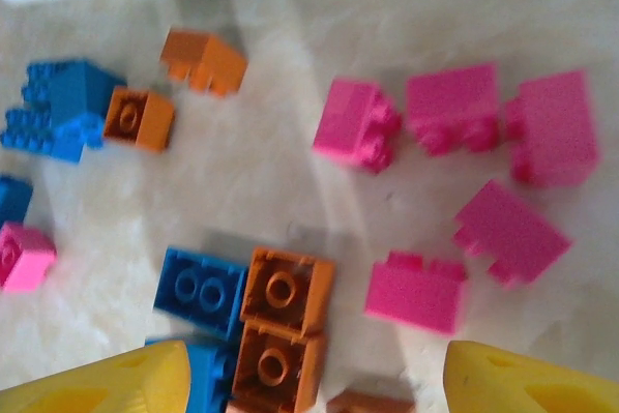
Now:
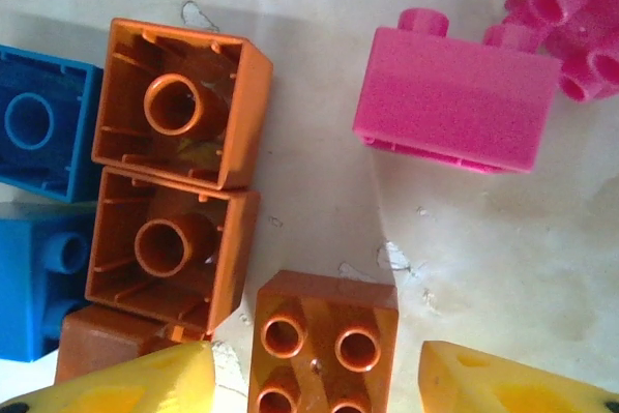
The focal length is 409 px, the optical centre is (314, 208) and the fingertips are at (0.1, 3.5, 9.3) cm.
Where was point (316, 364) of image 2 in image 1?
out of view
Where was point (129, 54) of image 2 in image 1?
[260, 264]
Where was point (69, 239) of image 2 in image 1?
[226, 360]
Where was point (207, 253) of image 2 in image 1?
[295, 372]
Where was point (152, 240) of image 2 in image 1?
[267, 363]
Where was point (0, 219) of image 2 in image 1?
[197, 348]
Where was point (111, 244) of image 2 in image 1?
[246, 364]
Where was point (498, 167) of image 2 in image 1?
[439, 332]
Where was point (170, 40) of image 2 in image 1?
[279, 258]
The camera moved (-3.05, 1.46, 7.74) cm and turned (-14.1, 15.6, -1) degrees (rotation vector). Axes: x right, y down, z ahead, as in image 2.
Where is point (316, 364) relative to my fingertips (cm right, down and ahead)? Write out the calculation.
In image 1: out of view, so can't triangulate
Estimated depth ≈ 9.0 cm
Right of the camera = (x − centre x) × depth / focal length = (316 − 314) × 9.0 / 409 = 0.0 cm
Down from the camera = (y − centre y) × depth / focal length = (364 − 208) × 9.0 / 409 = 3.4 cm
From the fingertips = (right, down, depth) − fingertips = (0.0, 3.4, 9.0) − (0.1, 3.5, 9.3) = (-0.1, -0.1, -0.3) cm
Between the fingers? yes
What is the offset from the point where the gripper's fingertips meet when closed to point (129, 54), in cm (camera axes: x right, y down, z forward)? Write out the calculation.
In image 1: (260, 264)
Lens distortion: small
Without the rotation = (260, 264) rotated by (14.1, -15.6, 1) degrees = (139, 161)
Shift in y = 161 − 54 = 107 px
Pixels from centre = 161 − 208 = -47 px
Depth = (focal length × move down − pixels from centre × move ahead) / shift = (409 × 1.46 − (-47) × 7.74) / 107 = (597.14 − (-363.78)) / 107 = 960.92 / 107 = 9.0 cm
Right of the camera = (x − centre x) × depth / focal length = (129 − 314) × 9.0 / 409 = -4.1 cm
Down from the camera = (y − centre y) × depth / focal length = (54 − 208) × 9.0 / 409 = -3.4 cm
From the fingertips = (right, down, depth) − fingertips = (-4.1, -3.4, 9.0) − (0.1, 3.5, 9.3) = (-4.2, -6.9, -0.3) cm
Between the fingers? no
